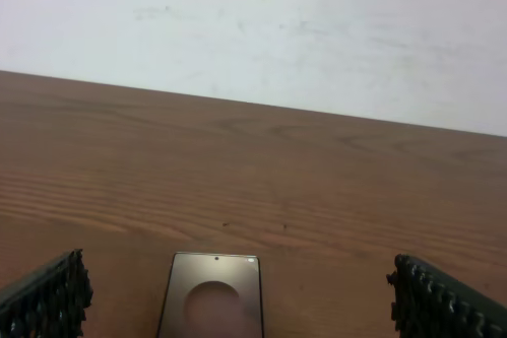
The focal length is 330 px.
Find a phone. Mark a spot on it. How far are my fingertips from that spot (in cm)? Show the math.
Where the fingertips would meet: at (246, 272), depth ~ 9.5 cm
Phone: at (211, 309), depth ~ 25.9 cm
Forward = object depth - fingertip depth = 25.9 - 9.5 = 16.4 cm
Right of the fingertips ~ -2.9 cm
Down from the fingertips ~ 8.7 cm
Straight-line distance = sqrt(forward**2 + right**2 + down**2) = sqrt(16.4**2 + (-2.9)**2 + 8.7**2) = 18.8 cm
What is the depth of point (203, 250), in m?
0.310
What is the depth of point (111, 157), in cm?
41.6
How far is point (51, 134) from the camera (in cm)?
44.3
